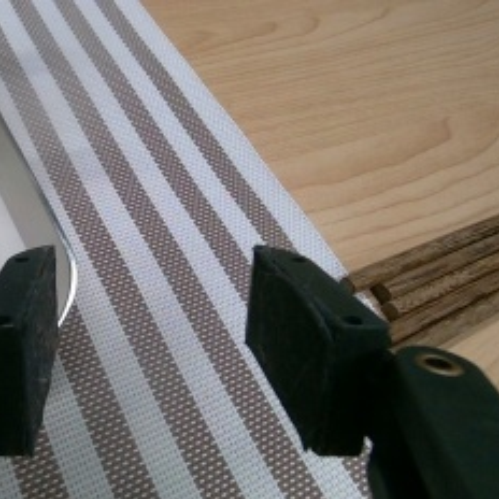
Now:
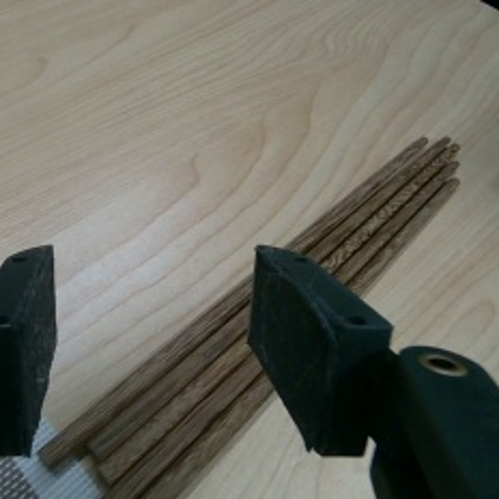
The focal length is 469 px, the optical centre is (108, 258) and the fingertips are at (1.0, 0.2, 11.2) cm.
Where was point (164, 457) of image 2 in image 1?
[442, 308]
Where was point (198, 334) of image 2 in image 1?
[465, 238]
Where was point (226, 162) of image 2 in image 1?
[474, 129]
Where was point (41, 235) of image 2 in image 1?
[326, 143]
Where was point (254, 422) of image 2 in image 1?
out of view
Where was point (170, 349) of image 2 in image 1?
[442, 241]
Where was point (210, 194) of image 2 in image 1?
[461, 149]
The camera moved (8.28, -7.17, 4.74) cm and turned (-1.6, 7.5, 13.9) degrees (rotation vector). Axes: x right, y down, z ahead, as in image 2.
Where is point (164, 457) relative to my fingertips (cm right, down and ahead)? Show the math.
Same point in image 1: (442, 308)
Lens distortion: small
Without the rotation = (442, 308) rotated by (1.6, -7.5, -13.9) degrees = (358, 223)
Parallax in y = 223 - 457 = -234 px
Pixels from centre = 223 - 258 = -35 px
Depth = (focal length * move down - pixels from centre * move ahead) / parallax = (469 * (-7.17) - (-35) * 4.74) / (-234) = (-3362.73 - (-165.9)) / (-234) = -3196.83 / (-234) = 13.7 cm
Right of the camera = (x - centre x) * depth / focal length = (164 - 108) * 13.7 / 469 = 1.6 cm
Down from the camera = (y - centre y) * depth / focal length = (457 - 258) * 13.7 / 469 = 5.8 cm
From the fingertips = (right, down, depth) - fingertips = (1.6, 5.8, 13.7) - (1.0, 0.2, 11.2) = (0.6, 5.6, 2.5) cm
If I closed now, would that point be between the fingertips? no
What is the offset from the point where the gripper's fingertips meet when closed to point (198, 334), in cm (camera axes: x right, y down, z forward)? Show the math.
Same point in image 1: (465, 238)
Lens distortion: small
Without the rotation = (465, 238) rotated by (1.6, -7.5, -13.9) degrees = (363, 156)
Parallax in y = 156 - 334 = -178 px
Pixels from centre = 156 - 258 = -102 px
Depth = (focal length * move down - pixels from centre * move ahead) / parallax = (469 * (-7.17) - (-102) * 4.74) / (-178) = (-3362.73 - (-483.48)) / (-178) = -2879.25 / (-178) = 16.2 cm
Right of the camera = (x - centre x) * depth / focal length = (198 - 108) * 16.2 / 469 = 3.1 cm
Down from the camera = (y - centre y) * depth / focal length = (334 - 258) * 16.2 / 469 = 2.6 cm
From the fingertips = (right, down, depth) - fingertips = (3.1, 2.6, 16.2) - (1.0, 0.2, 11.2) = (2.1, 2.4, 5.0) cm
If I closed now, would that point be between the fingertips? no
